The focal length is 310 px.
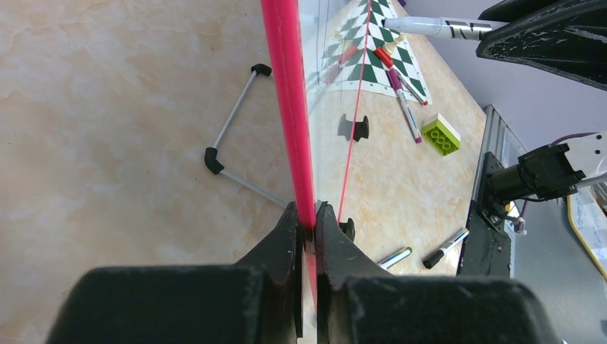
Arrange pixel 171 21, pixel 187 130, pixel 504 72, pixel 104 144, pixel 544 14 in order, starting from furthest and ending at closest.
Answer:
1. pixel 504 72
2. pixel 171 21
3. pixel 187 130
4. pixel 104 144
5. pixel 544 14

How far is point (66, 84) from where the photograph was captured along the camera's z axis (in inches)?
9.39

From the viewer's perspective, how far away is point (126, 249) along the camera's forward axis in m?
0.221

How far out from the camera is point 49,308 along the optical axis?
18.7 centimetres

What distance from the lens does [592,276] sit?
780mm

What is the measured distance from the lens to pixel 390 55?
1.915ft

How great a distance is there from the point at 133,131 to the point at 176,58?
0.095 meters

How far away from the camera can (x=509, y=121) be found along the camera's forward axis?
2.712 feet

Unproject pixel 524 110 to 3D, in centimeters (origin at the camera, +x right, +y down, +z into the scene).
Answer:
(55.8, -15.9, 79.2)

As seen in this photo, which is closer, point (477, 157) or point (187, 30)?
point (187, 30)

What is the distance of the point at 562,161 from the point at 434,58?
0.358 meters

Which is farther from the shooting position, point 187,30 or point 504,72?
point 504,72

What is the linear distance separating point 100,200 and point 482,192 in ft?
1.948

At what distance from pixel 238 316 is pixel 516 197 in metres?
0.661

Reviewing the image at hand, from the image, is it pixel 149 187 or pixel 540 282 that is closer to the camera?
pixel 149 187

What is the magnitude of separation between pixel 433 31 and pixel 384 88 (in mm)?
371

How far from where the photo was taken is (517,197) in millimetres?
567

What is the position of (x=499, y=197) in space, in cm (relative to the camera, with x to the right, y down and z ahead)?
(36.5, 4.8, 58.5)

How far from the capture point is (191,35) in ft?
1.071

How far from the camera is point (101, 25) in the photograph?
0.273 m

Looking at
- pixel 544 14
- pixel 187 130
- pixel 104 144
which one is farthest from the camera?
pixel 187 130

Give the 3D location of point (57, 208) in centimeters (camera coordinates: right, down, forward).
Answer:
(-17.0, 2.4, 20.7)

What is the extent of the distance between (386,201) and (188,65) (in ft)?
0.947
